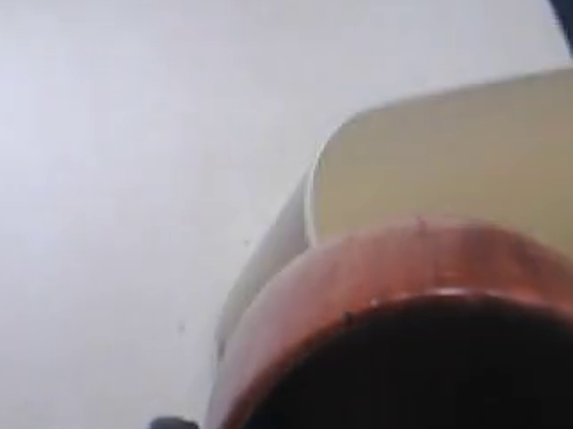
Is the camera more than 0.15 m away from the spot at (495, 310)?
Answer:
No
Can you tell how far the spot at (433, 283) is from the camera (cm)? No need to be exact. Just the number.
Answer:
10
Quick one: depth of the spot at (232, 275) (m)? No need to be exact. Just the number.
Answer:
0.45
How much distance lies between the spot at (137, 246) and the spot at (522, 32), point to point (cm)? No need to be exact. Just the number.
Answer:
31
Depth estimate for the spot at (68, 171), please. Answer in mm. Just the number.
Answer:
441
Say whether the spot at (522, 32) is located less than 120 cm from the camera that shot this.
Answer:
Yes
